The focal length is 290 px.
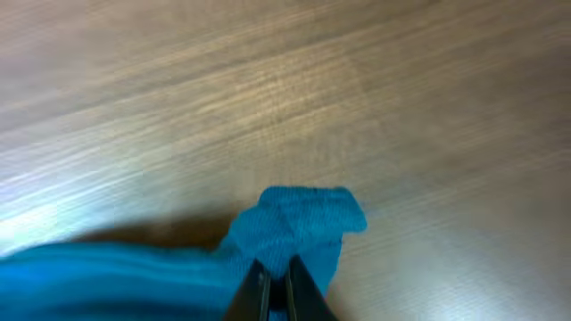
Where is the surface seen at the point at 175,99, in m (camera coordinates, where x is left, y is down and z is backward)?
(0.075, -0.042, -0.202)

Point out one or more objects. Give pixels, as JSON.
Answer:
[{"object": "blue cloth", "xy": [299, 222]}]

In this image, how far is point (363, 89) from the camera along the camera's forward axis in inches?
7.79

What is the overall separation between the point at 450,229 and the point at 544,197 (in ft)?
0.214

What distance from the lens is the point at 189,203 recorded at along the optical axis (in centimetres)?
19.4

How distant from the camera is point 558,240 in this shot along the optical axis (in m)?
0.183

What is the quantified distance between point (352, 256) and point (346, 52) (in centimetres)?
13.8

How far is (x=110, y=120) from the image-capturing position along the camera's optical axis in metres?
0.202

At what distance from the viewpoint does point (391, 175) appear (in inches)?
7.52

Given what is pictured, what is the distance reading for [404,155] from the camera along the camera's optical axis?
192 millimetres

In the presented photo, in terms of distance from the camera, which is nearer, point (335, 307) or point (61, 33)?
point (335, 307)

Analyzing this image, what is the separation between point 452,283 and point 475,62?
148 mm

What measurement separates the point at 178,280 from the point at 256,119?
11.5cm

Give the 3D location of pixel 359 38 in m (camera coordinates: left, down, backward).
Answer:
(-0.054, -0.085, -0.202)

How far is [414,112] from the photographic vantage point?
0.640 ft

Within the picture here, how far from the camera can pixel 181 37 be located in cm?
20.7

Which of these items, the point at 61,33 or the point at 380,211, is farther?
the point at 61,33
